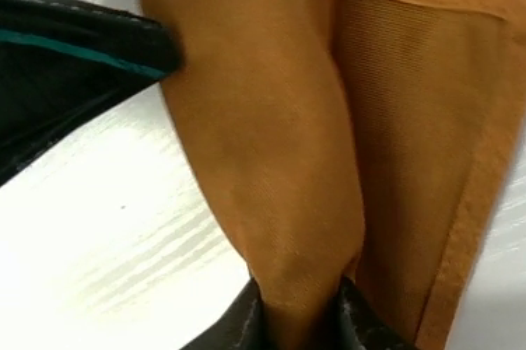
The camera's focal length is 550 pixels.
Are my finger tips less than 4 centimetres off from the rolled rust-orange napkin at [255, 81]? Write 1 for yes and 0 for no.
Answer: 0
